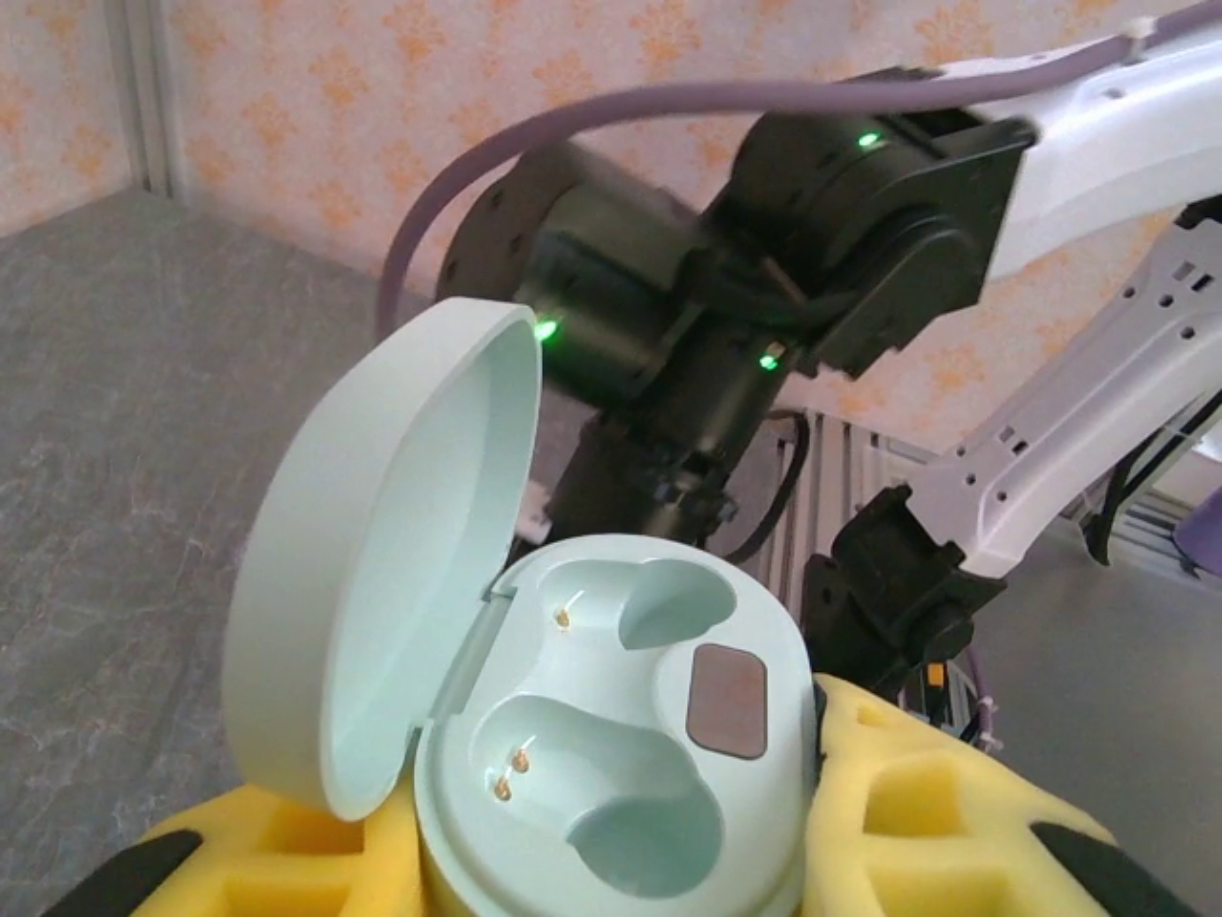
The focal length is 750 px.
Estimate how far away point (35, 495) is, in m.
0.464
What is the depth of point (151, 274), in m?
0.661
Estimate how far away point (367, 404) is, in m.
0.061
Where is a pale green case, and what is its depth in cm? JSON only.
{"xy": [631, 765], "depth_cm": 7.6}
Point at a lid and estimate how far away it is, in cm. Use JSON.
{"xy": [382, 574], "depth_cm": 7.8}
